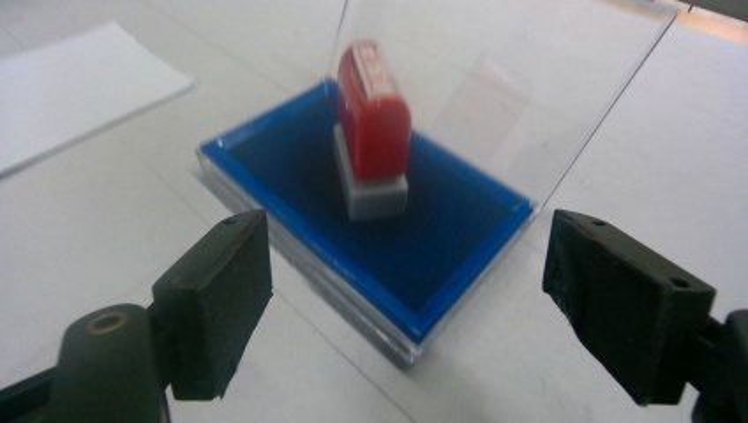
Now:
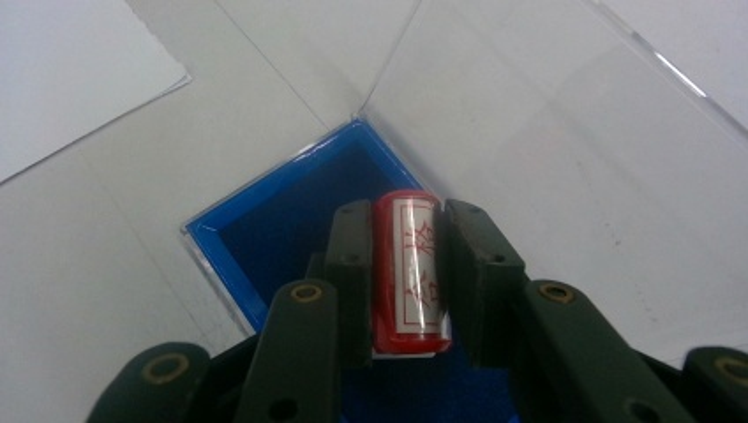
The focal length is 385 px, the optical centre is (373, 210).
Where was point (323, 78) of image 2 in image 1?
[297, 77]
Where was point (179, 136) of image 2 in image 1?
[188, 115]
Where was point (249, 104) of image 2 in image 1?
[242, 95]
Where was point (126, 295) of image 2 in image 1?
[147, 211]
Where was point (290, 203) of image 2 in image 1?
[279, 130]
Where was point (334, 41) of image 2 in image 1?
[302, 58]
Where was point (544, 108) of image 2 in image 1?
[464, 81]
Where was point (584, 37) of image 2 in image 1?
[484, 44]
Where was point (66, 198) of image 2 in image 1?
[99, 156]
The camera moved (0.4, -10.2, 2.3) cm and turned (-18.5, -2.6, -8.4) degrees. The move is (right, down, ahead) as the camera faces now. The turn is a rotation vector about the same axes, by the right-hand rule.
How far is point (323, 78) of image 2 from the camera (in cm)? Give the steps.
In image 1: (297, 77)
Lens distortion: small
Without the rotation = (297, 77) rotated by (18.5, 2.6, 8.4) degrees = (336, -95)
Disparity in y = -95 − 78 = -173 px
Pixels from centre = -95 − 210 = -305 px
Depth = (focal length × move down − pixels from centre × move ahead) / disparity = (385 × (-10.2) − (-305) × 2.3) / (-173) = (-3927 − (-701.5)) / (-173) = -3225.5 / (-173) = 18.6 cm
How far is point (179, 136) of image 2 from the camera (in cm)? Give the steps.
In image 1: (188, 115)
Lens distortion: small
Without the rotation = (188, 115) rotated by (18.5, 2.6, 8.4) degrees = (209, -60)
Disparity in y = -60 − 136 = -196 px
Pixels from centre = -60 − 210 = -270 px
Depth = (focal length × move down − pixels from centre × move ahead) / disparity = (385 × (-10.2) − (-270) × 2.3) / (-196) = (-3927 − (-621)) / (-196) = -3306 / (-196) = 16.9 cm
